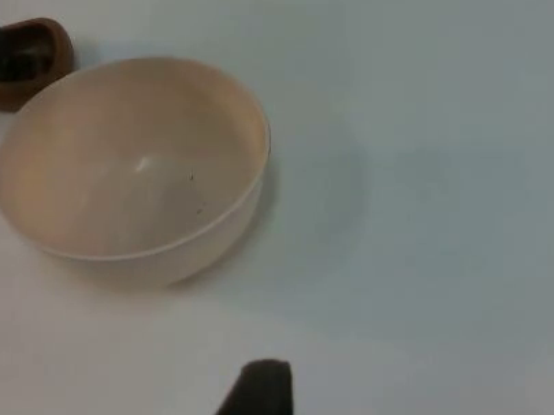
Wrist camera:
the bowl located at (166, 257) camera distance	410 mm
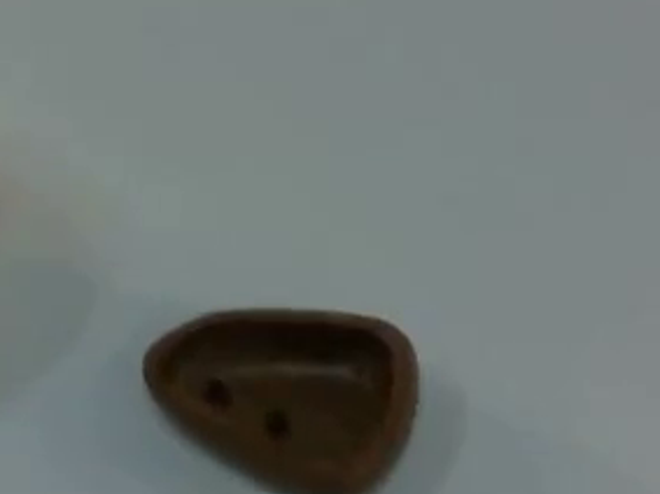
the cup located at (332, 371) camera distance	499 mm
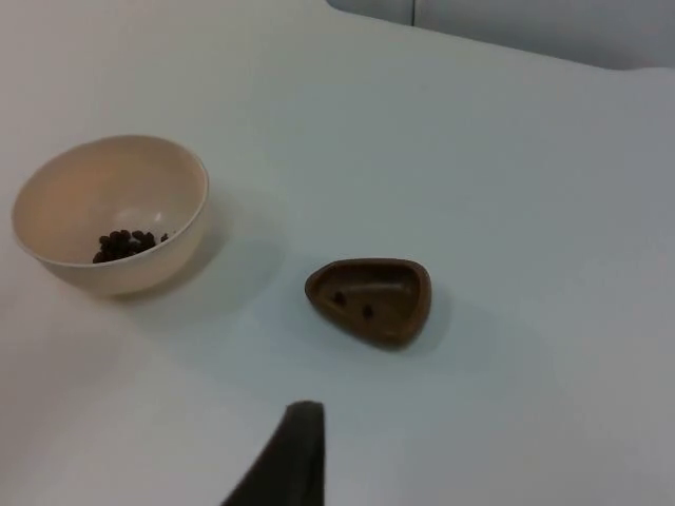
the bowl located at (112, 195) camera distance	549 mm
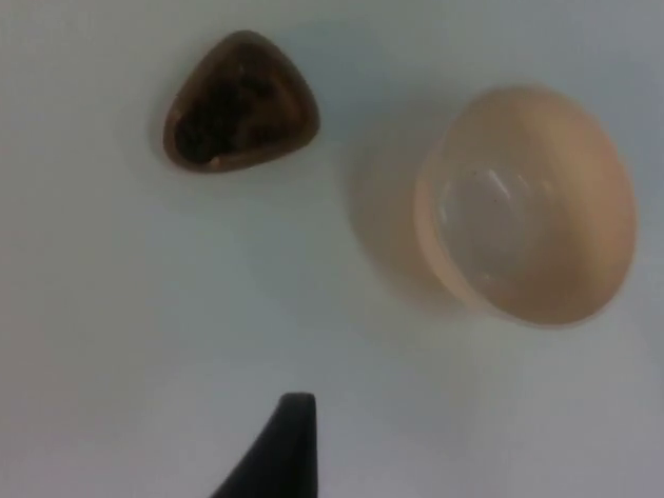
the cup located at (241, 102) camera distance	375 mm
